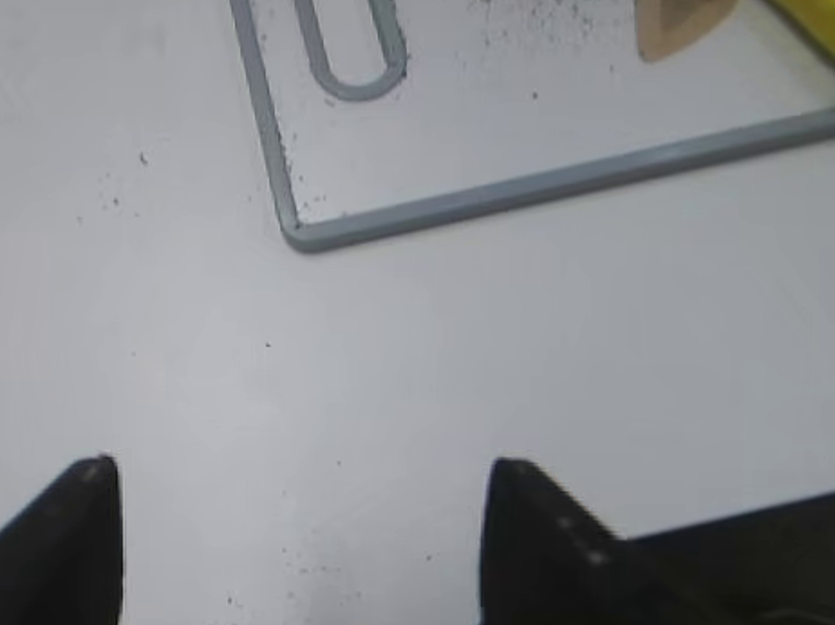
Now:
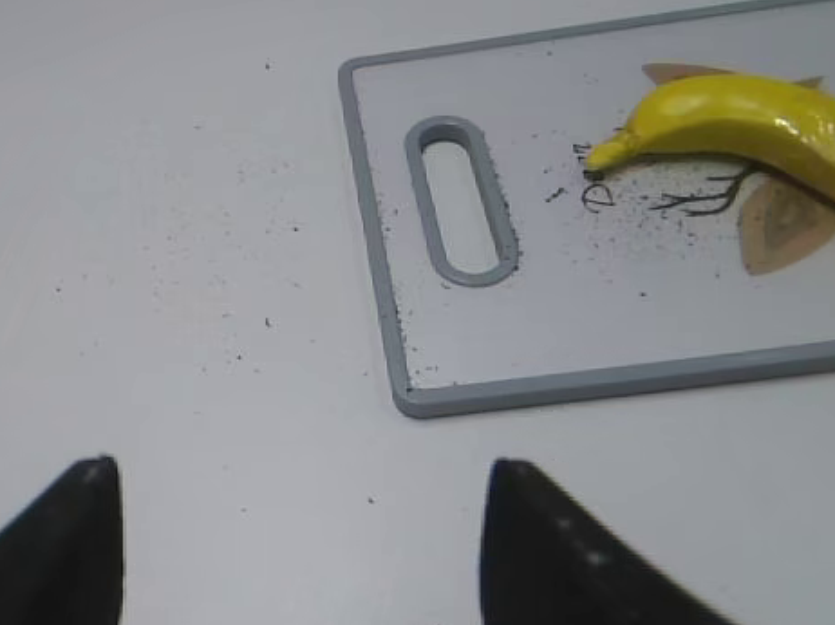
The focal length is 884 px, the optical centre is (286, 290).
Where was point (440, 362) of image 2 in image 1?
[327, 190]
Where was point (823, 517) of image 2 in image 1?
[704, 316]
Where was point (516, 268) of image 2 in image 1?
[403, 75]
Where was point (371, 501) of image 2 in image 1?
[266, 344]
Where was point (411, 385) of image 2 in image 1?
[299, 221]
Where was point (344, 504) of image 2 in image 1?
[239, 351]
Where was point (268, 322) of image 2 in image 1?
[144, 159]
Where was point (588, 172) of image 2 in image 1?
out of view
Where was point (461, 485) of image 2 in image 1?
[355, 318]
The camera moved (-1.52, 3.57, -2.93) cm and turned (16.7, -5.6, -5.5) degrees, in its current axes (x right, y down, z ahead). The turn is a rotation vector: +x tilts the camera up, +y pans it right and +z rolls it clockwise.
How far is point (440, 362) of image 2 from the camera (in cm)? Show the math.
Match in image 1: (327, 190)
Lens distortion: small
With the camera's turn undone = (327, 190) rotated by (-16.7, 5.6, 5.5) degrees = (413, 459)
Disparity in y = 459 - 362 = 97 px
Pixels from centre = 459 - 290 = 169 px
Depth = (focal length * move down - pixels from centre * move ahead) / disparity = (884 * 3.57 - 169 * (-2.93)) / 97 = (3155.88 - (-495.17)) / 97 = 3651.05 / 97 = 37.6 cm
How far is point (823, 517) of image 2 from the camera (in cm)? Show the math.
Match in image 1: (704, 316)
Lens distortion: small
With the camera's turn undone = (704, 316) rotated by (-16.7, 5.6, 5.5) degrees = (828, 644)
Disparity in y = 644 - 517 = 127 px
Pixels from centre = 644 - 290 = 354 px
Depth = (focal length * move down - pixels from centre * move ahead) / disparity = (884 * 3.57 - 354 * (-2.93)) / 127 = (3155.88 - (-1037.22)) / 127 = 4193.1 / 127 = 33.0 cm
